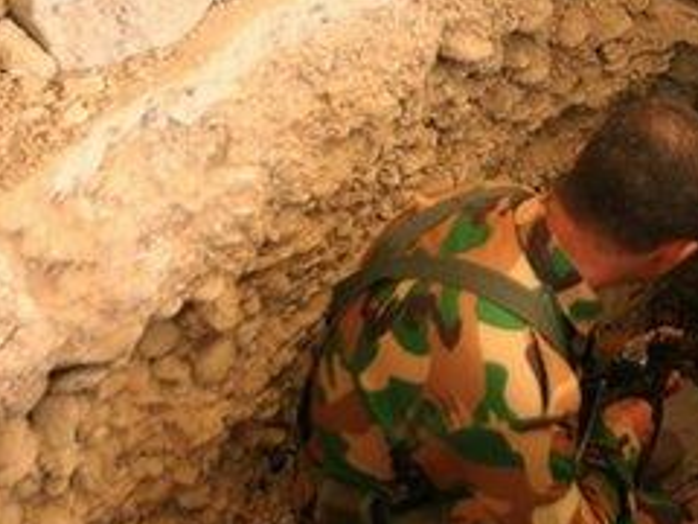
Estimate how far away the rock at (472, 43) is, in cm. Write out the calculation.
Opposite edges: (438, 47), (499, 51)
Actual size ≈ 13.8 cm
Size in the image = √((499 − 438)² + (51 − 47)²) = 61 px
Focal length ≈ 1310 px
Depth = focal length × actual size ÷ size in the image = 1310 × 13.8 ÷ 61 = 296.4 cm
